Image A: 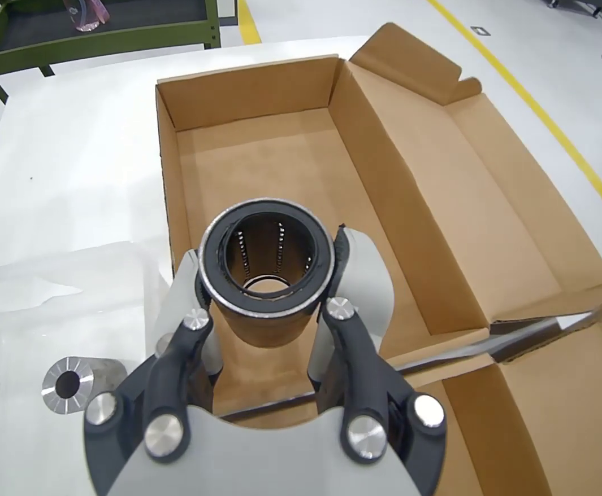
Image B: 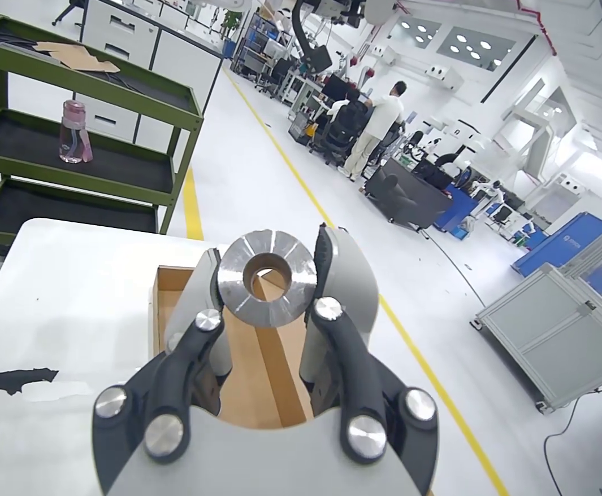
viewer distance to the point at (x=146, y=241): 589 mm.
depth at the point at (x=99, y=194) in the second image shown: 1123 mm.
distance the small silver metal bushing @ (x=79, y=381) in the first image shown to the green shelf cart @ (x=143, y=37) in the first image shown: 844 mm.
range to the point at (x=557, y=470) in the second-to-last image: 163 mm.
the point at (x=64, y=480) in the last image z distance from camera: 271 mm.
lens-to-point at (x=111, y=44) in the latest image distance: 1249 mm.
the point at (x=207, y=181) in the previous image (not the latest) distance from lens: 300 mm.
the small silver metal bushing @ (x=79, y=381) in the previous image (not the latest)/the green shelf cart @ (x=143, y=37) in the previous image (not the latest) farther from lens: The green shelf cart.
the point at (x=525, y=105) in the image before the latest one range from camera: 1359 mm.
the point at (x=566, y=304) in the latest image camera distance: 1898 mm.
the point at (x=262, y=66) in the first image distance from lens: 292 mm.
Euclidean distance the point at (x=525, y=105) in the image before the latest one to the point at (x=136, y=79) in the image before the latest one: 1761 mm.
